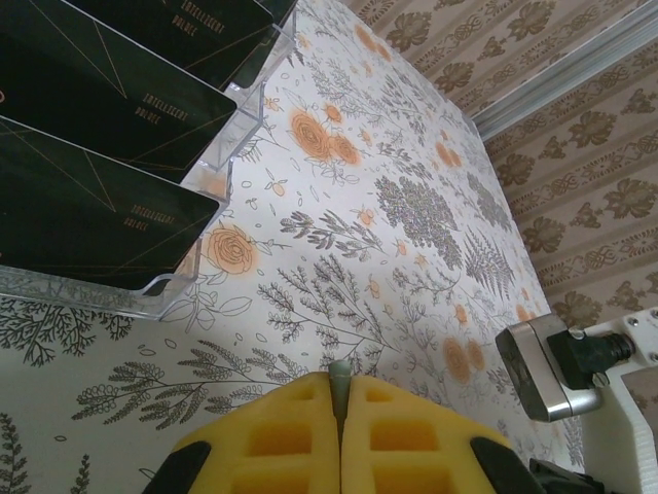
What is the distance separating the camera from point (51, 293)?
5.64 inches

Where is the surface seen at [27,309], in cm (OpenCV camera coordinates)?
(-10.6, 2.1, 13.7)

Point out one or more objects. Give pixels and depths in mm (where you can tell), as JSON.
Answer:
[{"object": "clear rack", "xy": [165, 288]}, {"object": "black cards", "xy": [93, 103], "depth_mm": 128}]

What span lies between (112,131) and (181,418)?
11.2cm

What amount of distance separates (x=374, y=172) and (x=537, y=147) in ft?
1.657

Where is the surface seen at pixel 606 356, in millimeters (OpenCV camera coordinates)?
(106, 42, 154)

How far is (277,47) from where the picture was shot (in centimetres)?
16.0

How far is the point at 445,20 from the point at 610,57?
0.303 metres

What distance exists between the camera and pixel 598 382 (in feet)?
0.499

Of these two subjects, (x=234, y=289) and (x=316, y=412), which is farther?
(x=234, y=289)

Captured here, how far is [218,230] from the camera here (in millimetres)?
212

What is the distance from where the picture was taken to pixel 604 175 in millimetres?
643

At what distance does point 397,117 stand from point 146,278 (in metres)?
0.386

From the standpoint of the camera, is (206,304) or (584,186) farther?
(584,186)

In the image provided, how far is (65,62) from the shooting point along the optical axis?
0.117 metres

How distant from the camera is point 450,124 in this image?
63.0cm

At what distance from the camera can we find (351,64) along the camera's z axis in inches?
17.26

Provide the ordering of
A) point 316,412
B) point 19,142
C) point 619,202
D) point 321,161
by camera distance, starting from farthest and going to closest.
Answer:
point 619,202 > point 321,161 > point 19,142 > point 316,412
